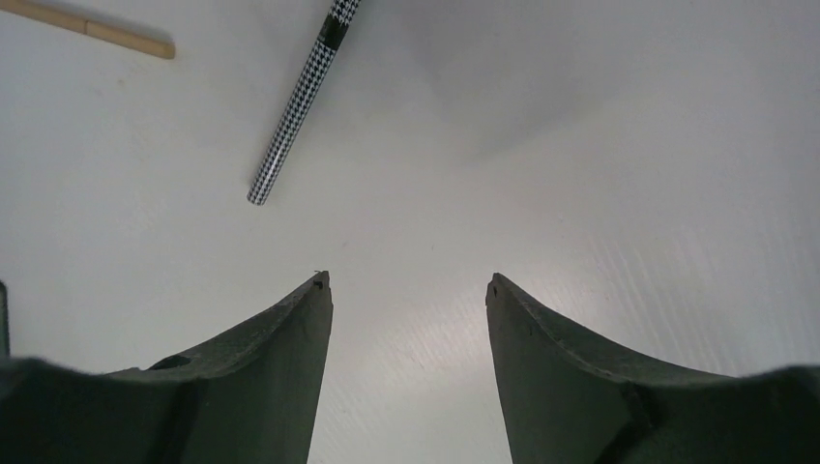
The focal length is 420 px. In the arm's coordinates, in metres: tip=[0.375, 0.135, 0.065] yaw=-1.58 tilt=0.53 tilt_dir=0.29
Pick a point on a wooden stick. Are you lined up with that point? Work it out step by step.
Wooden stick: pixel (83, 28)
Spot straight below the gripper: (430, 221)
Gap right in the picture ≈ -0.167 m
Gap up in the picture ≈ 0.087 m
Picture right, in the arm's axes = (cos(yaw), sin(yaw)) = (cos(-1.58), sin(-1.58)) = (-0.009, -1.000)
Picture up, in the arm's axes = (-sin(yaw), cos(yaw)) = (1.000, -0.009)
Move = gap right × picture right + gap up × picture up = -0.167 × (-0.009, -1.000) + 0.087 × (1.000, -0.009) = (0.089, 0.166) m
New position = tip + move = (0.375, 0.135) + (0.089, 0.166) = (0.464, 0.301) m
Distance to move = √(0.089² + 0.166²) = 0.188 m
Lined up (within 0.02 m)? 0.188 ≥ 0.02, so no
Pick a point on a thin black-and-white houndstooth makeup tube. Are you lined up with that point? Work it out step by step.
Thin black-and-white houndstooth makeup tube: pixel (288, 130)
Spot straight below the gripper: (430, 221)
Gap right in the picture ≈ -0.066 m
Gap up in the picture ≈ 0.042 m
Picture right, in the arm's axes = (cos(yaw), sin(yaw)) = (cos(-1.58), sin(-1.58)) = (-0.009, -1.000)
Picture up, in the arm's axes = (-sin(yaw), cos(yaw)) = (1.000, -0.009)
Move = gap right × picture right + gap up × picture up = -0.066 × (-0.009, -1.000) + 0.042 × (1.000, -0.009) = (0.043, 0.066) m
New position = tip + move = (0.375, 0.135) + (0.043, 0.066) = (0.418, 0.201) m
Distance to move = √(0.043² + 0.066²) = 0.079 m
Lined up (within 0.02 m)? 0.079 ≥ 0.02, so no
